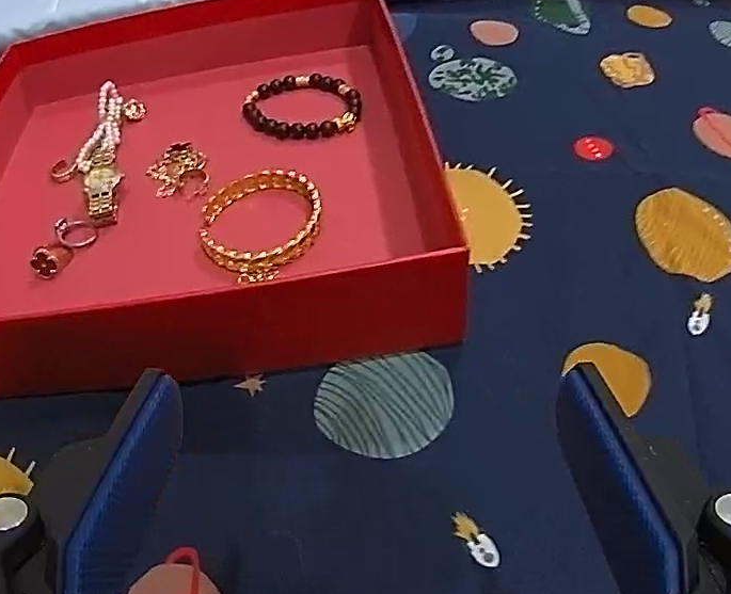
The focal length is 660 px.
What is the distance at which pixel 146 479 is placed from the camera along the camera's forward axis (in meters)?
0.099

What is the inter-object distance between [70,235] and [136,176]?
0.049m

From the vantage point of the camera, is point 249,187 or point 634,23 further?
point 634,23

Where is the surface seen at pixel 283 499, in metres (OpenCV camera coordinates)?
(-0.027, 0.068, 0.214)

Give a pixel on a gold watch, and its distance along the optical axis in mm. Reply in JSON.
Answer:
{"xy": [100, 186], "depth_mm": 307}

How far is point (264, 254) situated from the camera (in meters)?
0.273

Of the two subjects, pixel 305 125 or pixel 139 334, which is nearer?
pixel 139 334

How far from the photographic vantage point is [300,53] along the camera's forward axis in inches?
15.47

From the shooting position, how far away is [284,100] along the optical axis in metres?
0.360

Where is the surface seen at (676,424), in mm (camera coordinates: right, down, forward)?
(109, 48, 215)

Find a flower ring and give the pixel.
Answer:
[46, 257]

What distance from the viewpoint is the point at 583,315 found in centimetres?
25.0

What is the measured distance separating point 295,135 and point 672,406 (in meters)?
0.226

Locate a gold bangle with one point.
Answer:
(260, 222)

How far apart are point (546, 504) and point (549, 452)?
0.77 inches

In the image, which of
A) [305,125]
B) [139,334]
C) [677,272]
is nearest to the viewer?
[139,334]

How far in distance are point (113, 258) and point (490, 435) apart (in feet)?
0.608

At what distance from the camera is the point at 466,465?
21.6 cm

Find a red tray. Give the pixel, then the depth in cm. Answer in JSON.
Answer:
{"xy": [194, 334], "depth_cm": 22.1}

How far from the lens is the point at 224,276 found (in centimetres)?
27.8

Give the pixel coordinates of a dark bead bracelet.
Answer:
(300, 116)

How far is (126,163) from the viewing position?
1.107 feet
